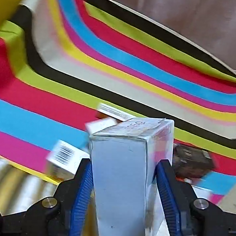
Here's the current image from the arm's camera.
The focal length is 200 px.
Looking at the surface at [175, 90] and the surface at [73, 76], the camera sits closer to the surface at [73, 76].
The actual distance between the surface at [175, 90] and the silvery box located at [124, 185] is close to 0.572 m.
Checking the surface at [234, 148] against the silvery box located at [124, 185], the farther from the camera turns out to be the surface at [234, 148].
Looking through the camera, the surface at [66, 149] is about 0.257 m away.
